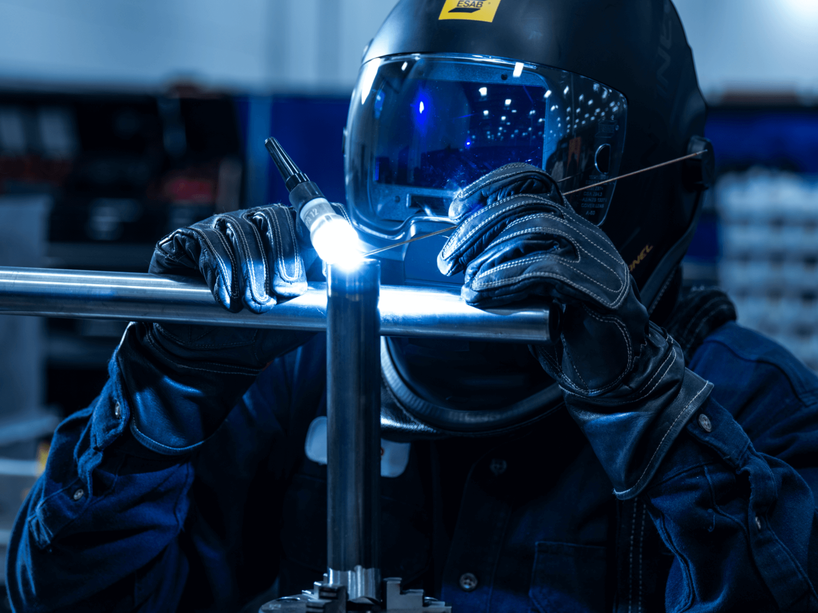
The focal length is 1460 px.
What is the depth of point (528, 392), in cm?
113.0
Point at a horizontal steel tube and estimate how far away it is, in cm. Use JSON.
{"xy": [204, 306], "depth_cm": 92.7}
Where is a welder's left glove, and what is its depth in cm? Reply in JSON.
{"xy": [594, 316], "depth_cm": 94.8}
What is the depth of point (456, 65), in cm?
116.0
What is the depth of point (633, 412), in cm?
98.0
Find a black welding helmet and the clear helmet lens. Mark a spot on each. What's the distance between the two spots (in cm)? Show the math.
Black welding helmet: at (529, 102), depth ≈ 114.7 cm
Clear helmet lens: at (474, 133), depth ≈ 114.2 cm
Difference across the image ≈ 5.0 cm
Depth difference = 114.7 - 114.2 = 0.5 cm
Distance = √(difference across the image² + depth difference²) = √(5.0² + 0.5²) = 5.0 cm
